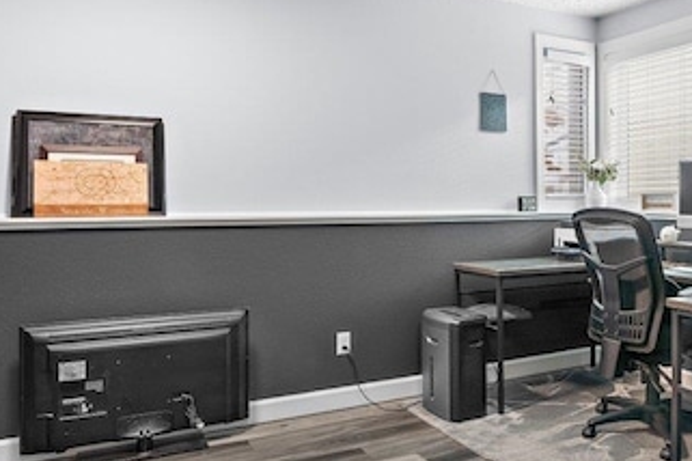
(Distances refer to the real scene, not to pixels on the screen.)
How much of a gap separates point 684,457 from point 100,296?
9.07 ft

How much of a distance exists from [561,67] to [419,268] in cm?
184

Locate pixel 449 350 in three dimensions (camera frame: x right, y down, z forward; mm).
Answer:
(556, 622, 3254)

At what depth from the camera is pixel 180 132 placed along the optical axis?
340 centimetres

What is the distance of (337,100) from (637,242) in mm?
1894

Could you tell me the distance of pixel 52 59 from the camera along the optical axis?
126 inches

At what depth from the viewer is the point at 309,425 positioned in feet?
11.1

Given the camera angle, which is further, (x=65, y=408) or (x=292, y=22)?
(x=292, y=22)

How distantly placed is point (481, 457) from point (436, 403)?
0.61 m

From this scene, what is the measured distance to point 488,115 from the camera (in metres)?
4.02

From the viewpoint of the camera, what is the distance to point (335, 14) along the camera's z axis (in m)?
3.65

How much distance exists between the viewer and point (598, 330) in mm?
2891

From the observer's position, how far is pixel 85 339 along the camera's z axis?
3050mm

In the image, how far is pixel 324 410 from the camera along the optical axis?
3.58 metres

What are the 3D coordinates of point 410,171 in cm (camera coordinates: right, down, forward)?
(42, -37, 386)

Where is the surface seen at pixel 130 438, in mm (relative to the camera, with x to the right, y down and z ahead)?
(-926, 928, 3108)

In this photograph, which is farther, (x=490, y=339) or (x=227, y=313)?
(x=490, y=339)

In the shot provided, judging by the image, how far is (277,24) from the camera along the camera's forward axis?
355 centimetres

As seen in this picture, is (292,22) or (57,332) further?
(292,22)

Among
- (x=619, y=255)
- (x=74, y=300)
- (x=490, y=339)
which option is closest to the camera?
(x=619, y=255)

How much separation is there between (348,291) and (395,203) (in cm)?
61

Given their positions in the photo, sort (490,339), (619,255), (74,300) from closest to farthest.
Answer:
(619,255), (74,300), (490,339)

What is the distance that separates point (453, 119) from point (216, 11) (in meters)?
1.51
